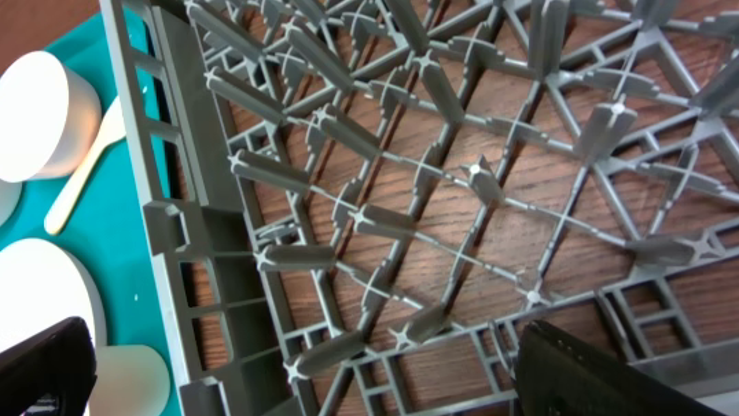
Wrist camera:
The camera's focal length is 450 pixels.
Looking at the image, how far left or right of the fingertips is the bowls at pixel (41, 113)? A rough figure will do.
=> Left by 9 inches
How far ahead of the fingertips, along the approach axis, is the bowls? A rough figure will do.
=> 12 inches
